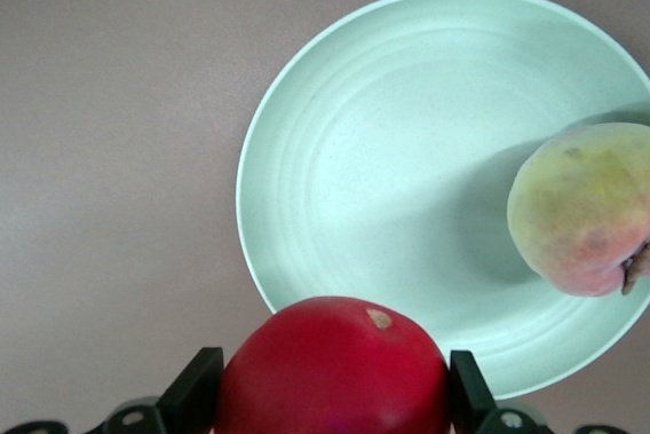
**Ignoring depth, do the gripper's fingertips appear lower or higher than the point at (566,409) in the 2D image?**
higher

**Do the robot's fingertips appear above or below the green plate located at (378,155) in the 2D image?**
below

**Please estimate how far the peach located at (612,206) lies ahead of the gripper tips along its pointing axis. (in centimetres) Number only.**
1.3

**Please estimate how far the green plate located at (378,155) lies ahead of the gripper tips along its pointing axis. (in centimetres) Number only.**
8.9

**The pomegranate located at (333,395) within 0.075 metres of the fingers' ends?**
yes

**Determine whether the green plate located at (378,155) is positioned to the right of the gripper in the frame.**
yes

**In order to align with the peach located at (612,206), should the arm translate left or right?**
right

